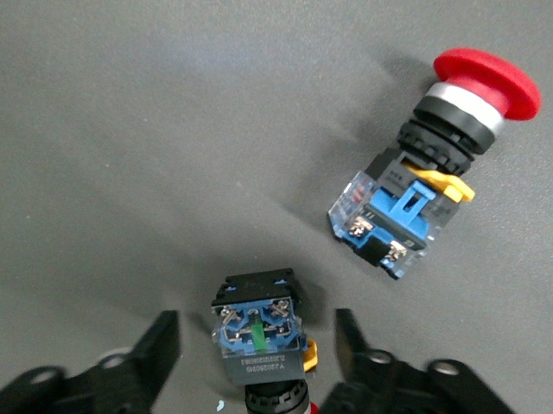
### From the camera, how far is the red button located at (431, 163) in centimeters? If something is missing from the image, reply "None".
Approximately 11.5 centimeters.

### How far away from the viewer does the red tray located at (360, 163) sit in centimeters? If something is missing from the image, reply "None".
None

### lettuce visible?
No.

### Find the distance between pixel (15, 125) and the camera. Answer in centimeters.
Approximately 14.9 centimeters.

